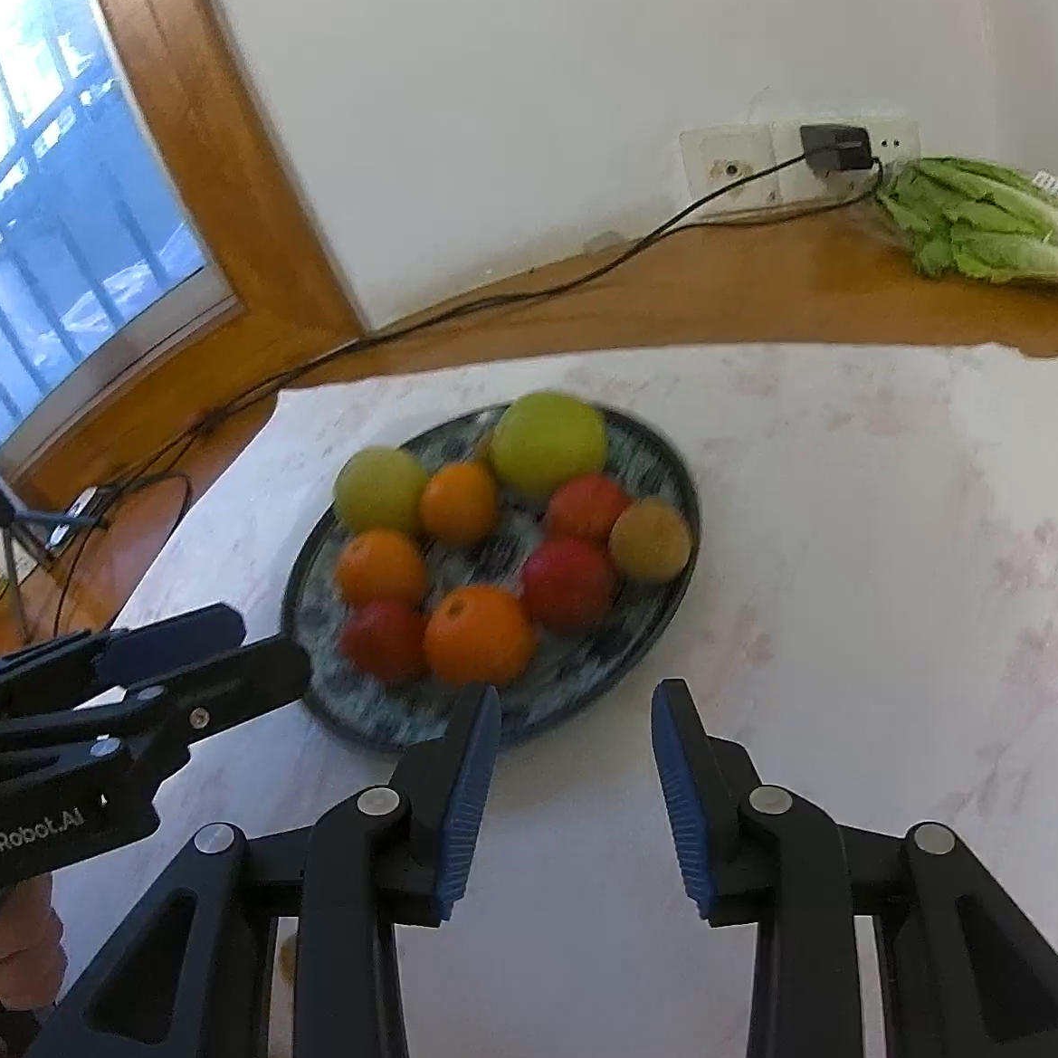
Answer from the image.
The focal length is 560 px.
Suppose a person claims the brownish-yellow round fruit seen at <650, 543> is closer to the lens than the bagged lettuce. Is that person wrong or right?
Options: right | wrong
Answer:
right
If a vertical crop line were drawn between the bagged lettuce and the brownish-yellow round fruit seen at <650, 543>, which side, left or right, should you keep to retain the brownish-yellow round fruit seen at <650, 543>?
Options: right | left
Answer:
left
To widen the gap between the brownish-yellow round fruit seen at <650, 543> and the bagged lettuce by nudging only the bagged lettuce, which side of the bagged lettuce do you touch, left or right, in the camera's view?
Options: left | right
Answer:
left
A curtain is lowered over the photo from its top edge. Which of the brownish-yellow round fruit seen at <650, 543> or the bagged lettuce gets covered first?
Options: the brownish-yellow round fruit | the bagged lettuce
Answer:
the bagged lettuce
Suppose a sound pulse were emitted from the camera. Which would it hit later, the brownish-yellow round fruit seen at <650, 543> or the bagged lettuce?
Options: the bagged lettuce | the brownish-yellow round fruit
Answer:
the bagged lettuce
